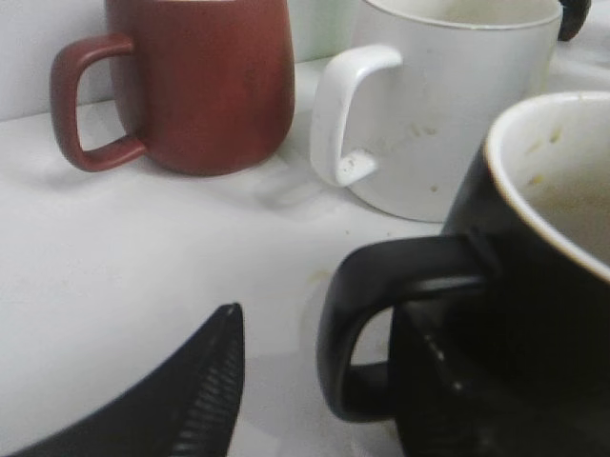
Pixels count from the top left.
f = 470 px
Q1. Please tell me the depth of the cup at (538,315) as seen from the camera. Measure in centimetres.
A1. 8.9 cm

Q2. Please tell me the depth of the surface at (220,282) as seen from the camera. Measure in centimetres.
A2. 17.9 cm

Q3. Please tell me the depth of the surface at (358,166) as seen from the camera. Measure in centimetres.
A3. 20.0 cm

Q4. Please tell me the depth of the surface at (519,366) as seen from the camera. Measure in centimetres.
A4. 9.6 cm

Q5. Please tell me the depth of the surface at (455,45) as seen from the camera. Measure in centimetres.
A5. 16.5 cm

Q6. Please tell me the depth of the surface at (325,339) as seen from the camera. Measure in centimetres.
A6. 11.2 cm

